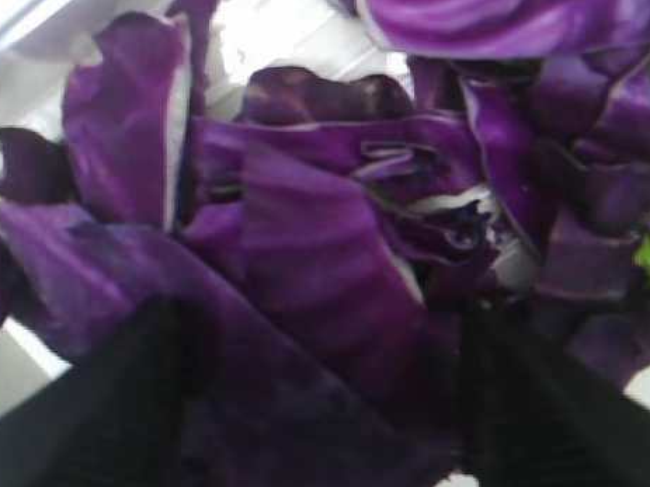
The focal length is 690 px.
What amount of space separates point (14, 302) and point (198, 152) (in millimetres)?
43

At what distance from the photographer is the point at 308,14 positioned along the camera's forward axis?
138 millimetres

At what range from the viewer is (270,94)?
127mm

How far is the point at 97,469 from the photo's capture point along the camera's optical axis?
74 millimetres

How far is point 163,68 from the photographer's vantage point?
0.12m

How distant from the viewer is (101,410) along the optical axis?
0.08 m

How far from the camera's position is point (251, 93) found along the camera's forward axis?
12.7cm

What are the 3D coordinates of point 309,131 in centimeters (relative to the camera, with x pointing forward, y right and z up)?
(12.3, -0.3, 2.0)

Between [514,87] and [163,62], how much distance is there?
65mm

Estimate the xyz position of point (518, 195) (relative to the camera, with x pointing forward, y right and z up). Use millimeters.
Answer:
(137, 38, 10)

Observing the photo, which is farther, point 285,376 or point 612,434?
point 285,376

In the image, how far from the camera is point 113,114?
12.3 centimetres

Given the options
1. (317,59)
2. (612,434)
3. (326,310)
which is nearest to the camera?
(612,434)

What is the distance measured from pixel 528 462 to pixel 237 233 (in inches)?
2.34

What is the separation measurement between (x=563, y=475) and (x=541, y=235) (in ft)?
0.24

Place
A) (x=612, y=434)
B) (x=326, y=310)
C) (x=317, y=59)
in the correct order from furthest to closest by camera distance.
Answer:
(x=317, y=59), (x=326, y=310), (x=612, y=434)

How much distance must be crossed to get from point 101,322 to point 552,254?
3.39 inches

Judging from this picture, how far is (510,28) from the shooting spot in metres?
0.12

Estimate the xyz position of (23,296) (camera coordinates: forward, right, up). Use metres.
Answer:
(0.127, -0.055, -0.010)

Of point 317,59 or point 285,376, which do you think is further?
point 317,59

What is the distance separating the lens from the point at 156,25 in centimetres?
12.4

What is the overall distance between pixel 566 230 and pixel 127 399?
89mm

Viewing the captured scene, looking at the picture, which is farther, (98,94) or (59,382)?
(98,94)
